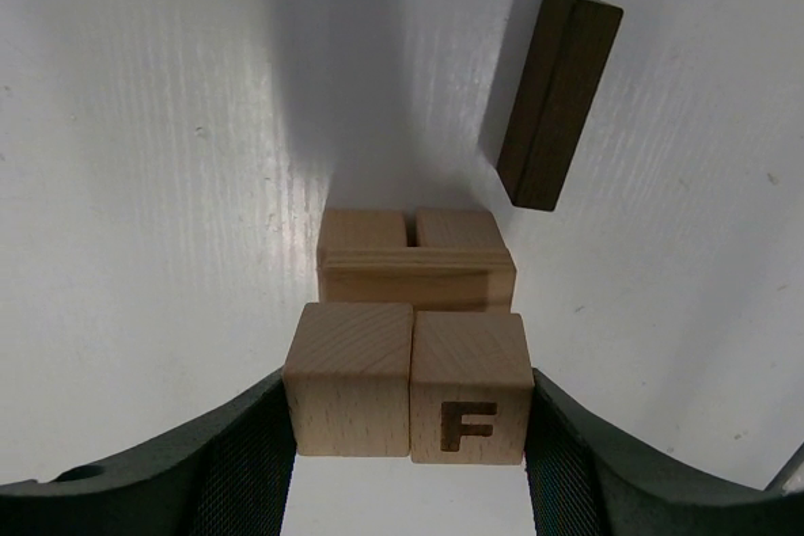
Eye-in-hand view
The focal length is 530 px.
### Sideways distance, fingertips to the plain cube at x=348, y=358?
Just about 1.4 cm left.

